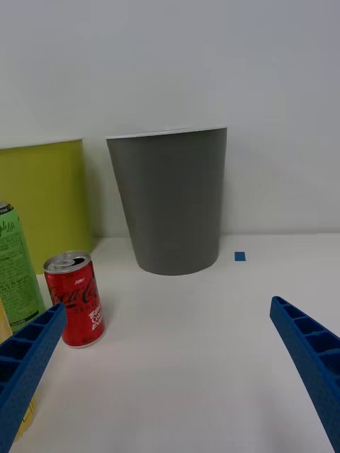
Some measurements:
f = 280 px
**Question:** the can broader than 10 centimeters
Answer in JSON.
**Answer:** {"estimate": false}

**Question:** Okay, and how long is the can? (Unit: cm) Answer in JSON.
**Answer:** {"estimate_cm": 11.3}

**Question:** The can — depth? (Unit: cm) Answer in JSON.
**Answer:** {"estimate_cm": 30.3}

